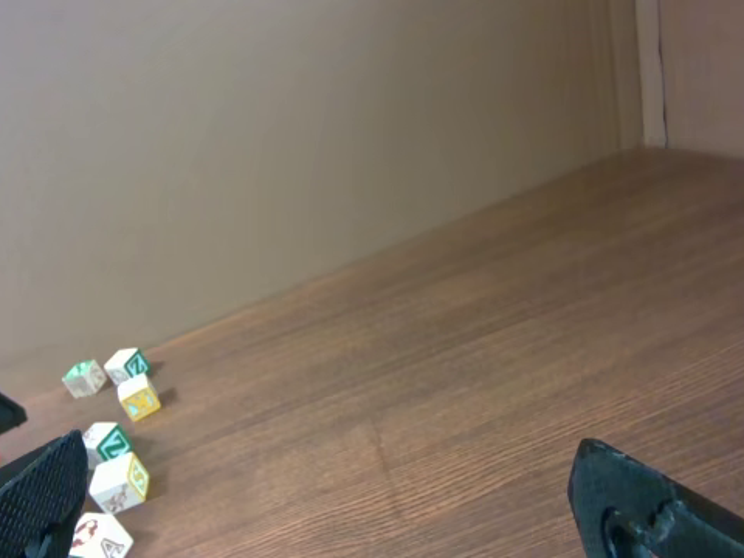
1. Does the TCP fall short of the cube seen at x=121, y=479 after 30 cm along its heading? Format: JSON
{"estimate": false}
2. Which way is the cube seen at x=121, y=479 from the fingertips, left or right, and how far? Report lengths in cm. Format: JSON Count right as positive.
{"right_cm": -15.5}
3. Estimate the vertical offset, in the gripper's own frame, from the end-effector axis to the cube seen at x=121, y=479. Report lengths in cm. Format: JSON Count up as positive.
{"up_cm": -21.9}
